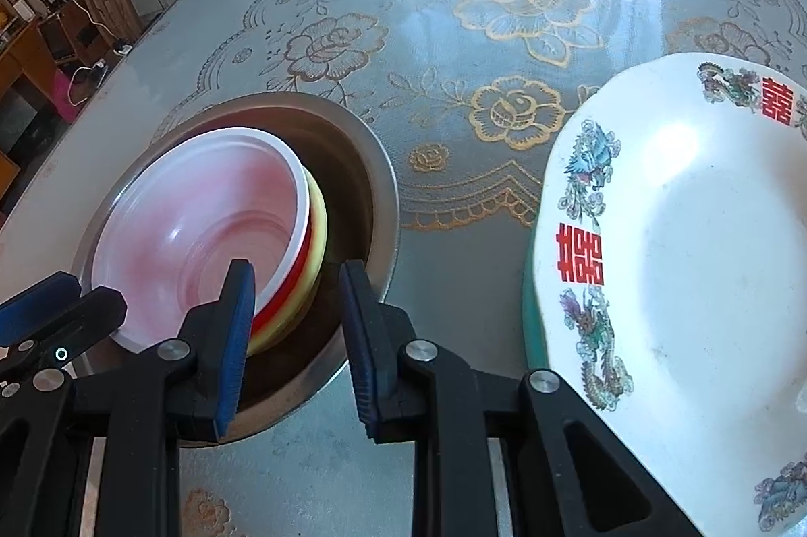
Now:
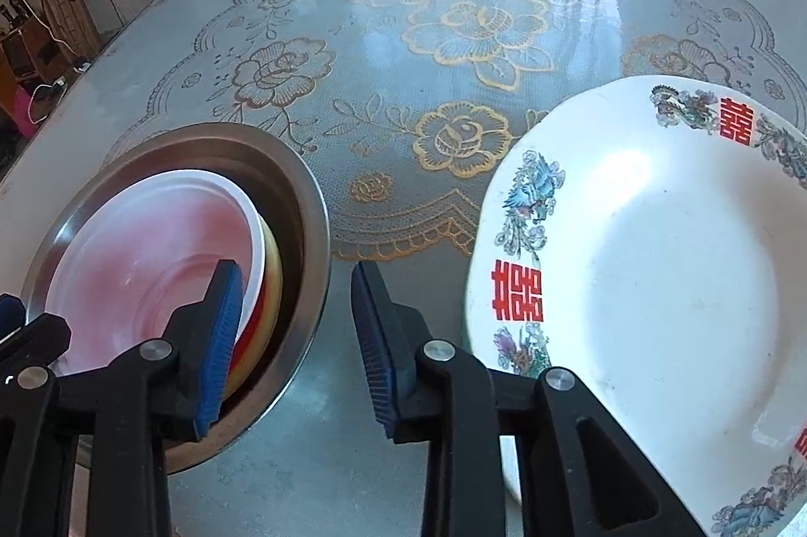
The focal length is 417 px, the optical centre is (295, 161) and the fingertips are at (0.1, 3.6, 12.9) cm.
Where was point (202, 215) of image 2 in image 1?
[251, 171]
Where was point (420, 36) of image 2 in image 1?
[470, 12]
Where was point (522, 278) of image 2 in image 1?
[584, 242]
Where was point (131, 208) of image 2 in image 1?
[178, 166]
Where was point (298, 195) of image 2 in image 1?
[364, 160]
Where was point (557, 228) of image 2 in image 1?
[615, 196]
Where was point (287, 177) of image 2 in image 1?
[351, 142]
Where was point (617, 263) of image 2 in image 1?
[668, 235]
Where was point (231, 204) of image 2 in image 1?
[280, 162]
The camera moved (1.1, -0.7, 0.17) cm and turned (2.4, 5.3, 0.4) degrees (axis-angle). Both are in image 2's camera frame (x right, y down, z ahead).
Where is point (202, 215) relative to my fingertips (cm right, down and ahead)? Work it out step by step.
Same point in image 1: (251, 171)
Lens distortion: too large to triangulate
Estimated depth ≈ 19.0 cm
Right of the camera ≈ -4.4 cm
Down from the camera ≈ 2.5 cm
From the fingertips = (right, down, depth) − fingertips = (-4.4, 2.5, 19.0) − (0.1, 3.6, 12.9) = (-4.5, -1.1, 6.1) cm
If I closed now, would that point be between the fingertips? no
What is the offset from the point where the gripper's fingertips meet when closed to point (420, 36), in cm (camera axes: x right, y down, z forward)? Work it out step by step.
Same point in image 1: (470, 12)
Lens distortion: too large to triangulate
Estimated depth ≈ 29.0 cm
Right of the camera ≈ 9.2 cm
Down from the camera ≈ -9.3 cm
From the fingertips = (right, down, depth) − fingertips = (9.2, -9.3, 29.0) − (0.1, 3.6, 12.9) = (9.1, -12.9, 16.1) cm
If I closed now, would that point be between the fingertips? no
